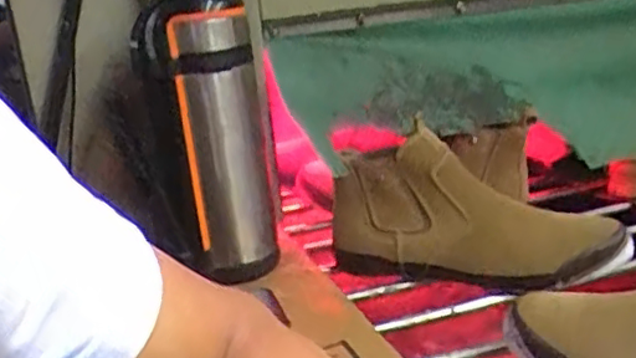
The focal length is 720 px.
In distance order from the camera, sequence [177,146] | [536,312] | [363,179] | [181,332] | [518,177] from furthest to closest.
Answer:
[518,177], [363,179], [177,146], [536,312], [181,332]

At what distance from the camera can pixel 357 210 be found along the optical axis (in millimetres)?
748

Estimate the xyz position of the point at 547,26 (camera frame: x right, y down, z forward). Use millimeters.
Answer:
(303, -201, 953)

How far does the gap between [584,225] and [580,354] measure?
19.3 cm

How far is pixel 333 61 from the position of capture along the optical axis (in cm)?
84.2

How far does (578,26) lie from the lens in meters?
0.938

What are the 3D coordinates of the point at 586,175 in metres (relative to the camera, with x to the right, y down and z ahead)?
(0.366, -0.004, 0.980)

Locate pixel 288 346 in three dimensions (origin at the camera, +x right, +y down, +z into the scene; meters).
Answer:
(-0.014, 0.082, 0.356)

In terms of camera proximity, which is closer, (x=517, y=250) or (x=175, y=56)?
(x=175, y=56)

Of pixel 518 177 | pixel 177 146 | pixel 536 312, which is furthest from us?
pixel 518 177

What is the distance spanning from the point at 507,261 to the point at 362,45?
31.5cm

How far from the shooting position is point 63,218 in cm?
28.4

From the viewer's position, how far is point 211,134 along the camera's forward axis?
0.666 meters

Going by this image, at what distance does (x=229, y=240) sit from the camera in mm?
688

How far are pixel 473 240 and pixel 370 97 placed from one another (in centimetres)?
21.2

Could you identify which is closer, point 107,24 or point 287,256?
point 107,24

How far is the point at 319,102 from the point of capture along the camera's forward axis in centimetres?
78.8

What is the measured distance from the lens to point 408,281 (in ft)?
2.447

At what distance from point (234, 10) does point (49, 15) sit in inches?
7.16

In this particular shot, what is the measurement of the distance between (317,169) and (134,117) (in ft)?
1.030

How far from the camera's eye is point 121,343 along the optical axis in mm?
294

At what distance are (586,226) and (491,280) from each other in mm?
110
